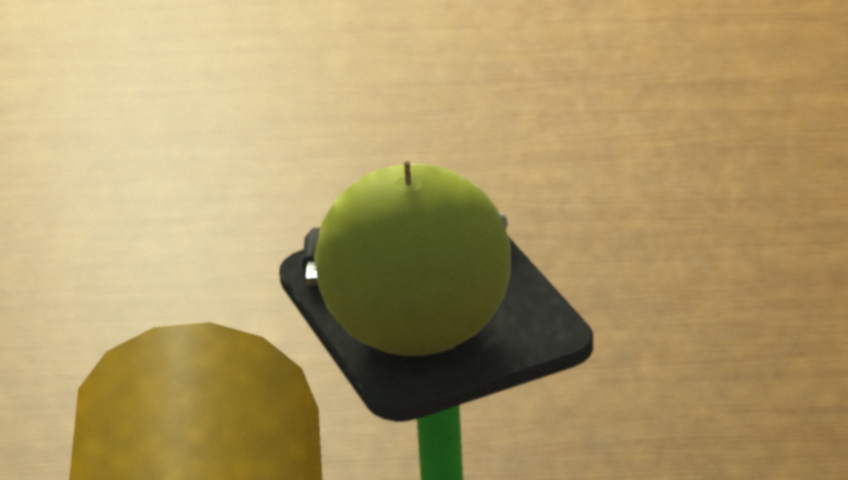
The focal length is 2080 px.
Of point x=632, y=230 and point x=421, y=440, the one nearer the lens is point x=421, y=440.
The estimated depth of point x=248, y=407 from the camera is 56.2 centimetres.
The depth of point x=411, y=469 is 111.8 centimetres.
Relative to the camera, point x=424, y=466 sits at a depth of 95.2 centimetres.
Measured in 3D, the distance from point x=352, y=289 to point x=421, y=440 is 13.3 centimetres.
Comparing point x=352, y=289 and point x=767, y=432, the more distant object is point x=767, y=432.
